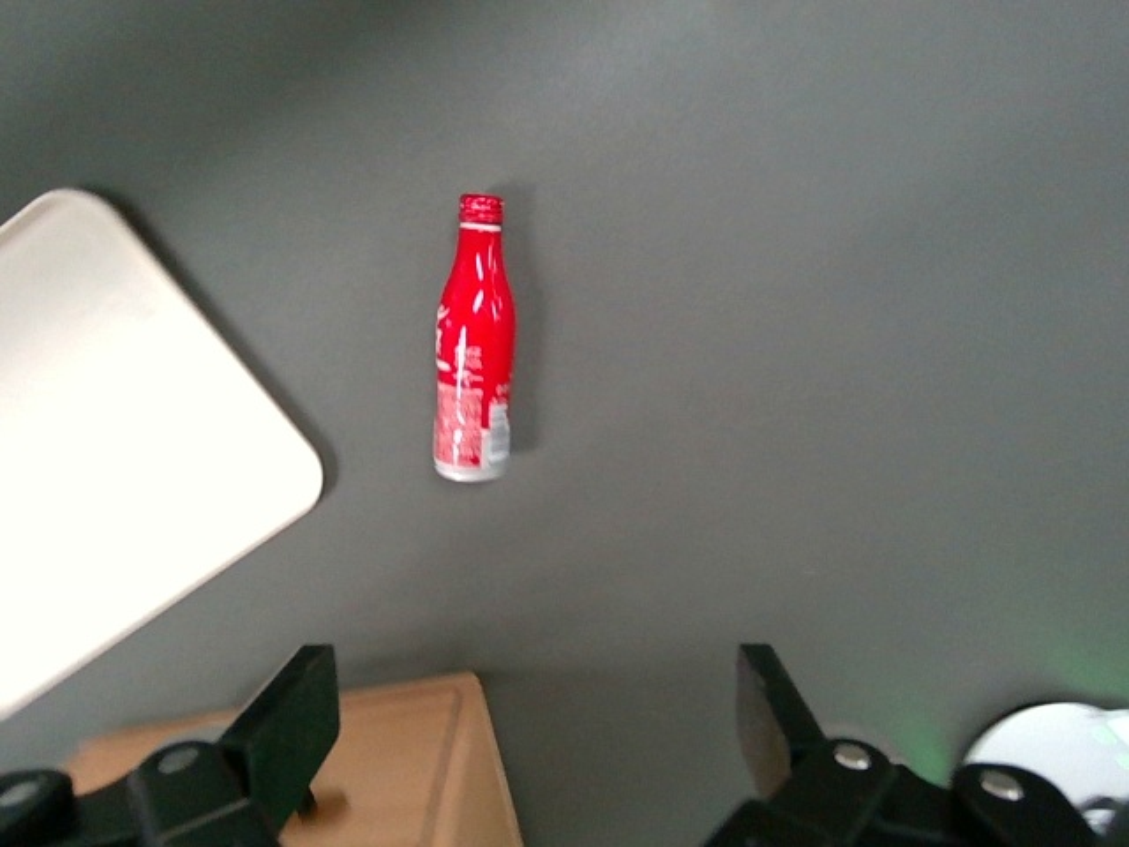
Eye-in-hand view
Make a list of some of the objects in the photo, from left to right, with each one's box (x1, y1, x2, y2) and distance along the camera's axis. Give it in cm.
1. white tray: [0, 191, 323, 718]; 48.8 cm
2. red bottle: [434, 194, 515, 482]; 42.2 cm

